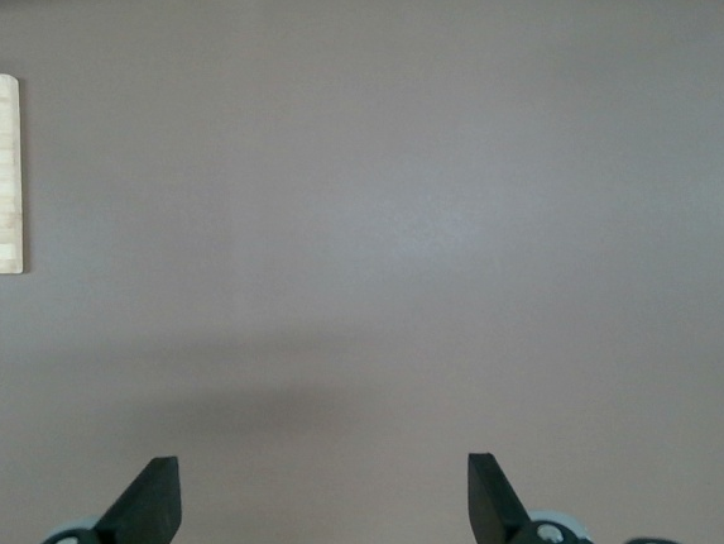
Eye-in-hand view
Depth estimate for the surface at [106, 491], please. Along the camera's viewing axis, the surface at [106, 491] is 60.1 centimeters out.
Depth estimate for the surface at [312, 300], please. Along the camera's viewing axis, the surface at [312, 300] is 60.7 centimeters out.
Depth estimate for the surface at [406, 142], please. Along the camera's viewing axis, the surface at [406, 142] is 61.0 centimeters out.
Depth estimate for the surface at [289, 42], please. Along the camera's viewing axis, the surface at [289, 42] is 60.7 centimeters out.
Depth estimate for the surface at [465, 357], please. Along the camera's viewing axis, the surface at [465, 357] is 61.2 centimeters out.
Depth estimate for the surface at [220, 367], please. Along the camera's viewing axis, the surface at [220, 367] is 60.5 centimeters out.
